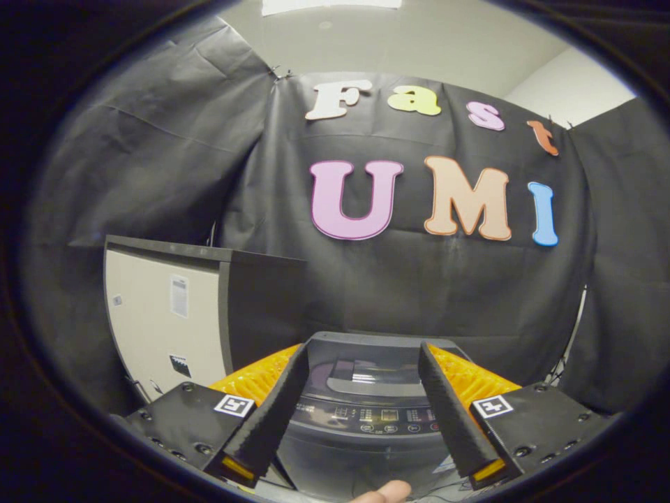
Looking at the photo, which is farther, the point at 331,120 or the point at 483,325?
the point at 331,120

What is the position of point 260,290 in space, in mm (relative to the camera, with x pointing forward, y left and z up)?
(328, 114, -66)

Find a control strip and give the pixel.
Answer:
(380,418)

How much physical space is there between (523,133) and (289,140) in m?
1.035

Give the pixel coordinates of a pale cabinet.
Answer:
(160, 325)

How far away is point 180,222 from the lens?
626 mm

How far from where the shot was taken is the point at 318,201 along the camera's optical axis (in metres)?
0.743

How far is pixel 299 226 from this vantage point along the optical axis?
2.478 ft

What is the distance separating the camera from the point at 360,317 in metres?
0.690

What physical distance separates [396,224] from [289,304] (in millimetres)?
417

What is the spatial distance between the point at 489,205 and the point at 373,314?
56.7cm

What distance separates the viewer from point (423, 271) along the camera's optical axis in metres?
0.657

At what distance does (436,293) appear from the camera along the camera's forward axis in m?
0.646

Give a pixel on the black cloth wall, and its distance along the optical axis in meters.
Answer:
(477, 293), 0.617 meters

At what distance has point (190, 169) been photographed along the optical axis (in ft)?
1.978

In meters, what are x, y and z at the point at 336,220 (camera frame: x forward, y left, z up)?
(0.723, -0.004, 0.113)

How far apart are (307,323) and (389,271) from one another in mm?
332

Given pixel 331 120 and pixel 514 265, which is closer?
pixel 514 265

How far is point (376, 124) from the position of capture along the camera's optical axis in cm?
72.8

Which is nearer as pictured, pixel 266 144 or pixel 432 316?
pixel 432 316
